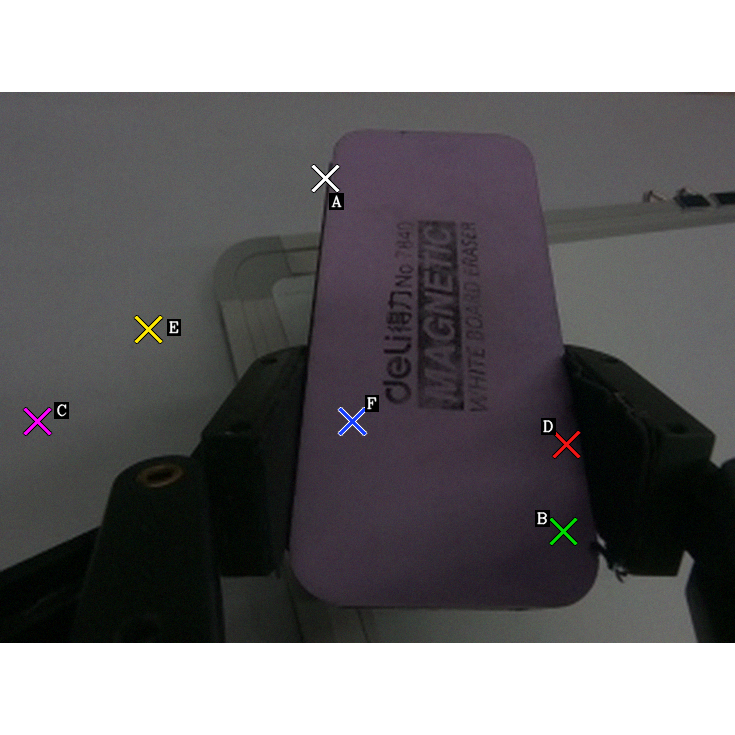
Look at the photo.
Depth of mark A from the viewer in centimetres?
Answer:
about 21.3 centimeters
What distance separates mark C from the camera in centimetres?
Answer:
about 13.9 centimeters
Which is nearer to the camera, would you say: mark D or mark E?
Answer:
mark D
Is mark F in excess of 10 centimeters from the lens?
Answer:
no
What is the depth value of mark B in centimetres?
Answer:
about 7.9 centimeters
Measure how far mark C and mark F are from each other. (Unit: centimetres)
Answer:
about 10.3 centimeters
